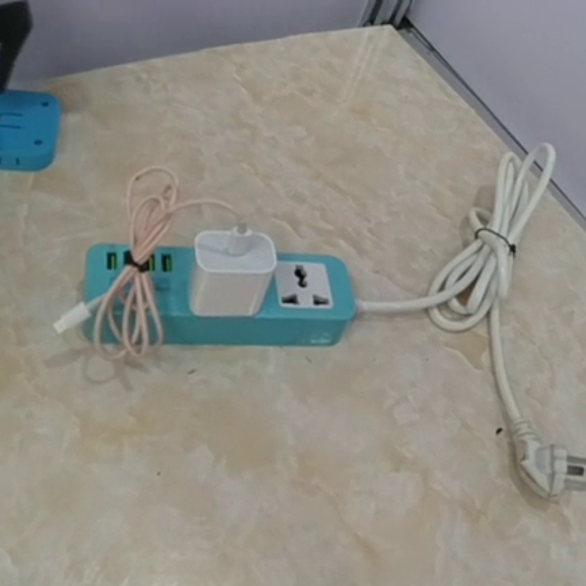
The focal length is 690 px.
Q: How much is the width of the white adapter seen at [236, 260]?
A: 0.042 m.
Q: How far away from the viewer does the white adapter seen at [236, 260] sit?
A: 0.356 m.
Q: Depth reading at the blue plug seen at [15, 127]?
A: 0.434 m.
